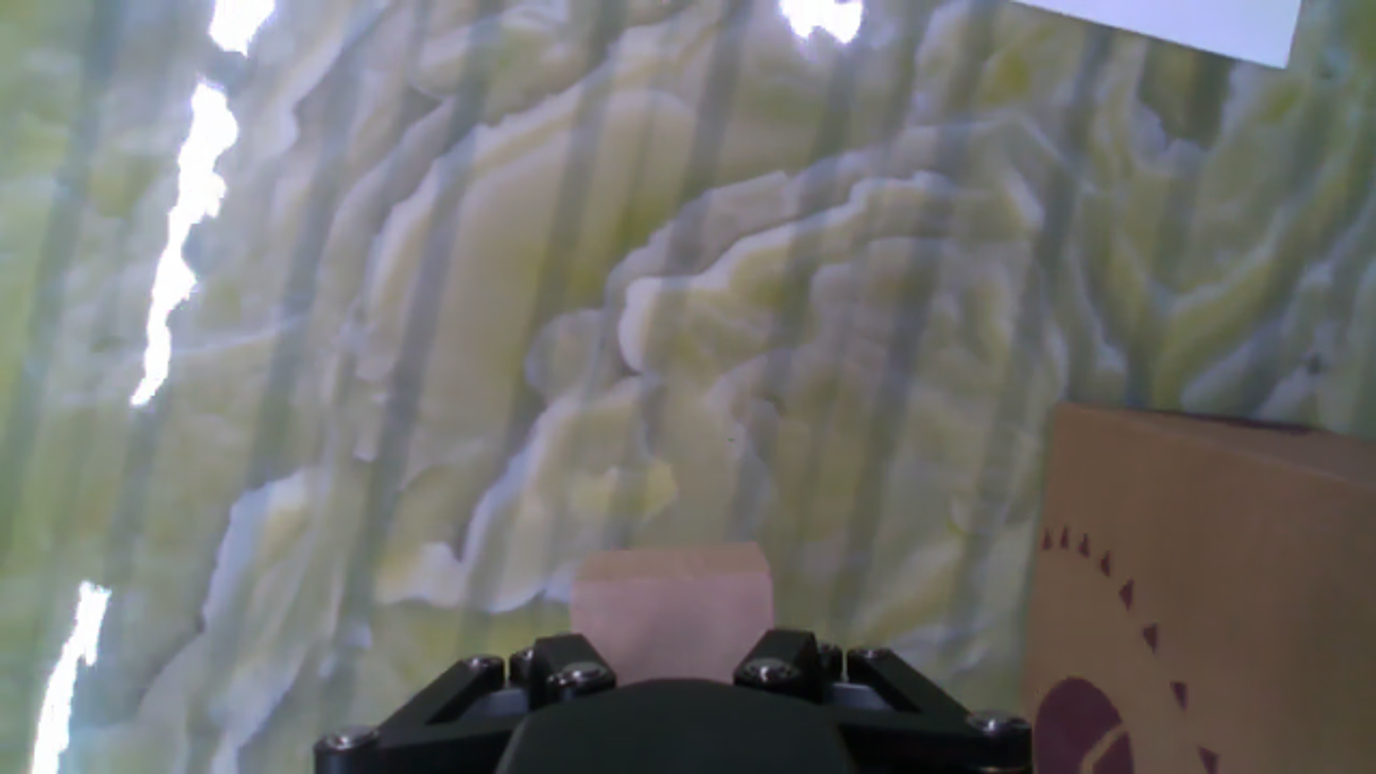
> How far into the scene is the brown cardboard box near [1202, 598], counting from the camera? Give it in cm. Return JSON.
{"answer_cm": 21.9}
